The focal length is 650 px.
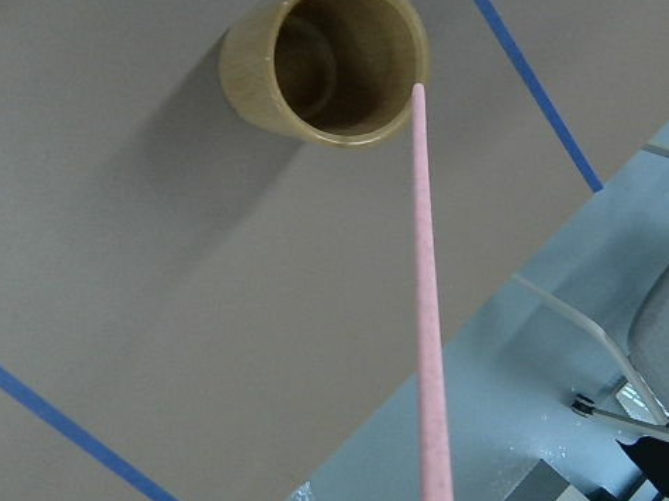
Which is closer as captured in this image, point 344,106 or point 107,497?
point 344,106

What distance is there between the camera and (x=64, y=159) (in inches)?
15.57

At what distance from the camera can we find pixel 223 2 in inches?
15.80

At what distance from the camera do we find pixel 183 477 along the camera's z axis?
467 mm

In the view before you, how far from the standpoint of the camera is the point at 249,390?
0.467 metres

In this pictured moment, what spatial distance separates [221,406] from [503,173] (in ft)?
0.876

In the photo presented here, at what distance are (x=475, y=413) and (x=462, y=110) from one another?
1.299 m

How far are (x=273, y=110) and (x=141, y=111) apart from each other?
131 millimetres

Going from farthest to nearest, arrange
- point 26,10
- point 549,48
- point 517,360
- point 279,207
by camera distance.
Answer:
1. point 517,360
2. point 549,48
3. point 279,207
4. point 26,10

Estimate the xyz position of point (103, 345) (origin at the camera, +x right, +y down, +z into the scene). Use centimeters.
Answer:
(-14.7, 6.0, 42.9)

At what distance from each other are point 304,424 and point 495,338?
1.185 metres

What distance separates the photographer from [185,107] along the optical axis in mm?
409

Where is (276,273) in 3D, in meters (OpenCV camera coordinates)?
(-0.040, 0.016, 0.454)

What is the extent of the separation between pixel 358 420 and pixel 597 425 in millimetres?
1522

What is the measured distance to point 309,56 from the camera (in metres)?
0.423

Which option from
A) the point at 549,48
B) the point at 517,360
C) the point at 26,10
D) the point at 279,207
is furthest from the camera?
the point at 517,360

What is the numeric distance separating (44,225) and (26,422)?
0.415ft

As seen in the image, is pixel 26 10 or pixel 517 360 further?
pixel 517 360

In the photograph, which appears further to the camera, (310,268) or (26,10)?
(310,268)

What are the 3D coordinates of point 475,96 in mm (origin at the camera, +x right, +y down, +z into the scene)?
(103, -113, 468)

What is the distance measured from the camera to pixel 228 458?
18.66 inches

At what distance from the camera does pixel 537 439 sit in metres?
1.727

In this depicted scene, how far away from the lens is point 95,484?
448 millimetres
